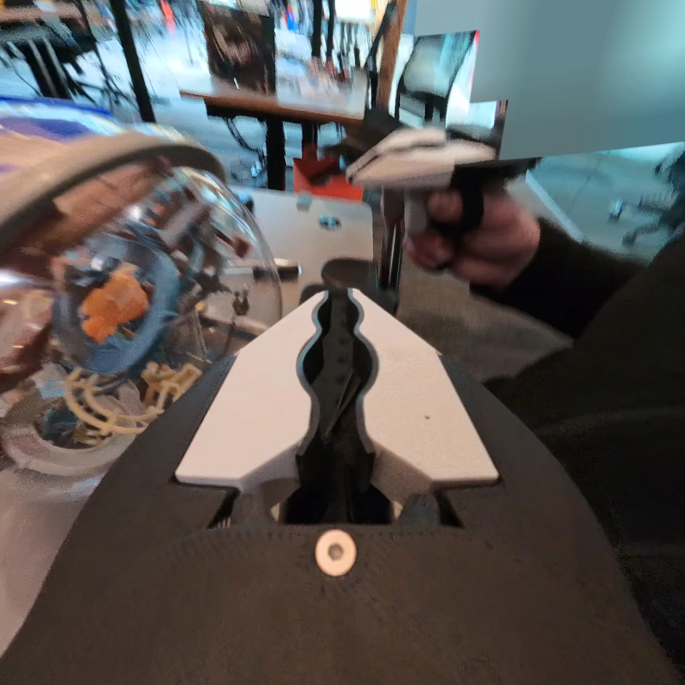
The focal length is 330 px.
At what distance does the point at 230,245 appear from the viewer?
16.9cm

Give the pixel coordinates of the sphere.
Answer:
(97, 275)

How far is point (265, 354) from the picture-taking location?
96 millimetres

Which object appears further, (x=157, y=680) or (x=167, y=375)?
(x=167, y=375)

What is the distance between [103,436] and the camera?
13.9 centimetres

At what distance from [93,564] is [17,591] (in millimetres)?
213

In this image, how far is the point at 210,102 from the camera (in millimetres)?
1358

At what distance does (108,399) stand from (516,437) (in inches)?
5.88

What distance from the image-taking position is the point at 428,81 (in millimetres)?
1848

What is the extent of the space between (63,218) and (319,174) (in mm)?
2127

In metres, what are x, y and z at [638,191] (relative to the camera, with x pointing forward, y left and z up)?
(2.797, -2.559, 1.322)

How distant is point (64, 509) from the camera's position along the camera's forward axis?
207 millimetres

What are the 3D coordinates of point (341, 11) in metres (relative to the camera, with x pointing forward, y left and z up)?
(3.737, 0.021, 4.020)

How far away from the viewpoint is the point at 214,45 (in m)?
1.376

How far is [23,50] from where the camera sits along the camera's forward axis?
1982 mm

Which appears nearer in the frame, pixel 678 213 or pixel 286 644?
pixel 286 644

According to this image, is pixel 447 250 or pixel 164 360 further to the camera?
pixel 447 250

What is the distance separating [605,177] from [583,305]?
148.89 inches
